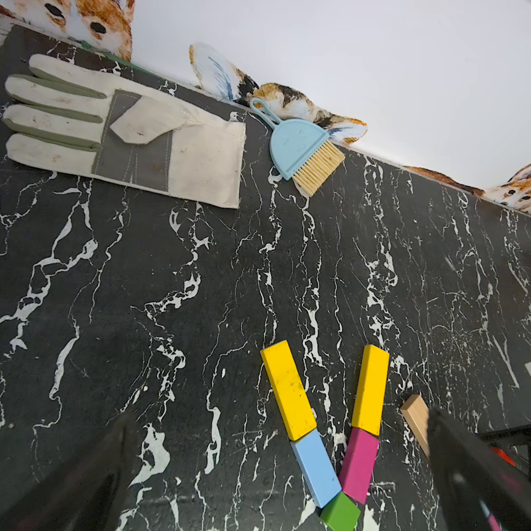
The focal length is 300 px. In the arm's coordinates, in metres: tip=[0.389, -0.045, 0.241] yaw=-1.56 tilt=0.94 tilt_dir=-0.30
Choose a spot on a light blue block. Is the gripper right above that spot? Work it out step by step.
Light blue block: pixel (313, 458)
Spot straight below the gripper: (192, 407)
Gap right in the picture ~ 0.120 m
Gap up in the picture ~ -0.043 m
Picture right, in the arm's axes = (cos(yaw), sin(yaw)) = (cos(-1.56), sin(-1.56)) = (0.011, -1.000)
Picture up, in the arm's axes = (-sin(yaw), cos(yaw)) = (1.000, 0.011)
Move = gap right * picture right + gap up * picture up = 0.120 * (0.011, -1.000) + (-0.043) * (1.000, 0.011) = (-0.042, -0.120) m
Goal = tip + move = (0.389, -0.045) + (-0.042, -0.120) = (0.347, -0.165) m
Distance to move = sqrt((-0.042)**2 + (-0.120)**2) = 0.127 m
Lined up (within 0.02 m)? 0.127 >= 0.02, so no
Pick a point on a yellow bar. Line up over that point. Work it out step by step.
Yellow bar: pixel (298, 417)
Spot straight below the gripper: (192, 407)
Gap right in the picture ~ 0.104 m
Gap up in the picture ~ -0.009 m
Picture right, in the arm's axes = (cos(yaw), sin(yaw)) = (cos(-1.56), sin(-1.56)) = (0.011, -1.000)
Picture up, in the arm's axes = (-sin(yaw), cos(yaw)) = (1.000, 0.011)
Move = gap right * picture right + gap up * picture up = 0.104 * (0.011, -1.000) + (-0.009) * (1.000, 0.011) = (-0.008, -0.104) m
Goal = tip + move = (0.389, -0.045) + (-0.008, -0.104) = (0.381, -0.149) m
Distance to move = sqrt((-0.008)**2 + (-0.104)**2) = 0.104 m
Lined up to begin with (within 0.02 m)? 0.104 >= 0.02, so no
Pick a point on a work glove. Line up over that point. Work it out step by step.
Work glove: pixel (97, 126)
Spot straight below the gripper: (192, 407)
Gap right in the picture ~ -0.137 m
Gap up in the picture ~ 0.269 m
Picture right, in the arm's axes = (cos(yaw), sin(yaw)) = (cos(-1.56), sin(-1.56)) = (0.011, -1.000)
Picture up, in the arm's axes = (-sin(yaw), cos(yaw)) = (1.000, 0.011)
Move = gap right * picture right + gap up * picture up = -0.137 * (0.011, -1.000) + 0.269 * (1.000, 0.011) = (0.267, 0.140) m
Goal = tip + move = (0.389, -0.045) + (0.267, 0.140) = (0.656, 0.095) m
Distance to move = sqrt(0.267**2 + 0.140**2) = 0.301 m
Lined up to begin with (within 0.02 m)? 0.301 >= 0.02, so no
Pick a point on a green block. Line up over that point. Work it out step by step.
Green block: pixel (339, 515)
Spot straight below the gripper: (192, 407)
Gap right in the picture ~ 0.147 m
Gap up in the picture ~ -0.090 m
Picture right, in the arm's axes = (cos(yaw), sin(yaw)) = (cos(-1.56), sin(-1.56)) = (0.011, -1.000)
Picture up, in the arm's axes = (-sin(yaw), cos(yaw)) = (1.000, 0.011)
Move = gap right * picture right + gap up * picture up = 0.147 * (0.011, -1.000) + (-0.090) * (1.000, 0.011) = (-0.088, -0.148) m
Goal = tip + move = (0.389, -0.045) + (-0.088, -0.148) = (0.301, -0.193) m
Distance to move = sqrt((-0.088)**2 + (-0.148)**2) = 0.172 m
Lined up to begin with (within 0.02 m)? 0.172 >= 0.02, so no
